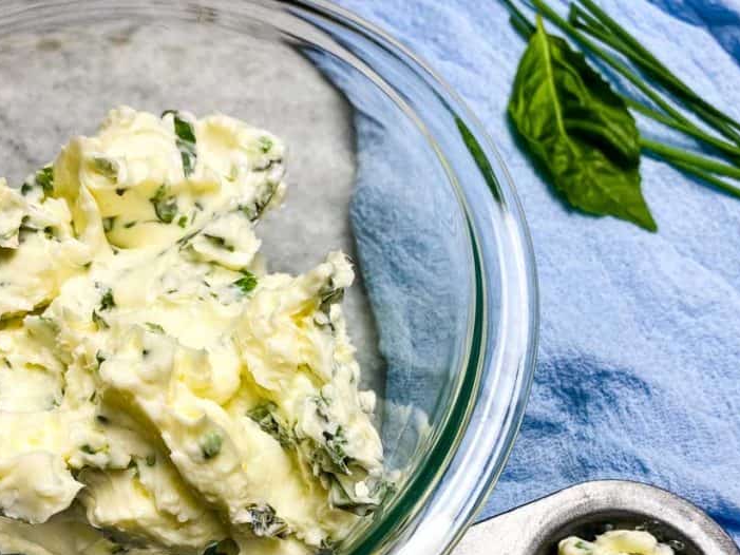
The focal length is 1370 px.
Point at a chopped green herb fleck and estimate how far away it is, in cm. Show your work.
Location: (184, 140)
Edges: (175, 110), (190, 175)
Size in the image = √((190 - 175)² + (175 - 110)²) = 67 px
True size ≈ 1.4 cm
Distance from the camera = focal length · true size / size in the image = 1370 · 1.4 / 67 = 28.6 cm
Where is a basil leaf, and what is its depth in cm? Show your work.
Location: (579, 130)
Edges: (529, 37), (646, 229)
Size in the image = √((646 - 529)² + (229 - 37)²) = 225 px
True size ≈ 5.5 cm
Distance from the camera = focal length · true size / size in the image = 1370 · 5.5 / 225 = 33.5 cm
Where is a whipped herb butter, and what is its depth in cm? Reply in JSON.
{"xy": [138, 359], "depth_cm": 24.4}
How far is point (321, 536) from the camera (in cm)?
26.2
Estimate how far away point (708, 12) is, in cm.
36.4
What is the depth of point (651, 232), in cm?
33.8
